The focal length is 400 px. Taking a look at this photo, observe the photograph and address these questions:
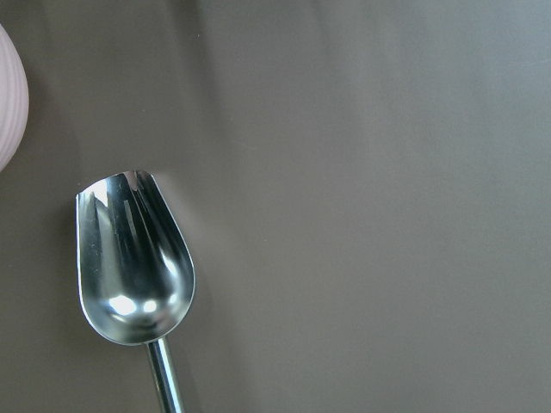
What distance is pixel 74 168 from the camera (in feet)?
1.192

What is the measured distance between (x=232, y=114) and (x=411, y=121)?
164 mm

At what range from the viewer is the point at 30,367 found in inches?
14.51

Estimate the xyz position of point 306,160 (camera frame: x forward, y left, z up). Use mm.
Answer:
(364, -28, 41)

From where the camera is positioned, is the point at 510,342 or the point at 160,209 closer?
the point at 160,209

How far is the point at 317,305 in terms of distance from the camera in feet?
1.209

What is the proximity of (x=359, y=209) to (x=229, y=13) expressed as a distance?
214 millimetres

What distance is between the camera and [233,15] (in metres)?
0.360

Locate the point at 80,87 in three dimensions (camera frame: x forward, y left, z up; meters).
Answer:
(0.361, 0.178, 0.107)

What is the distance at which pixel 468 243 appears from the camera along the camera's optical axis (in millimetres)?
368

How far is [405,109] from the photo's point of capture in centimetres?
36.3

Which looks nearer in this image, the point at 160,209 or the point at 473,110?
the point at 160,209

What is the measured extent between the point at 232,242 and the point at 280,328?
9.1 centimetres

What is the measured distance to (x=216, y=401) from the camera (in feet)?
1.218

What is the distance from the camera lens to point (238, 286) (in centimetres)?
36.8

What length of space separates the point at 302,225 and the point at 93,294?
18.9cm

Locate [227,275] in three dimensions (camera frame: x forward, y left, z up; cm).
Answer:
(36.7, 4.5, -6.5)

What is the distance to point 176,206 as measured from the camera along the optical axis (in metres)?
0.366

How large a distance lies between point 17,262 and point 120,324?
0.124m

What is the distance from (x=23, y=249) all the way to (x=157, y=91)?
19.0 centimetres
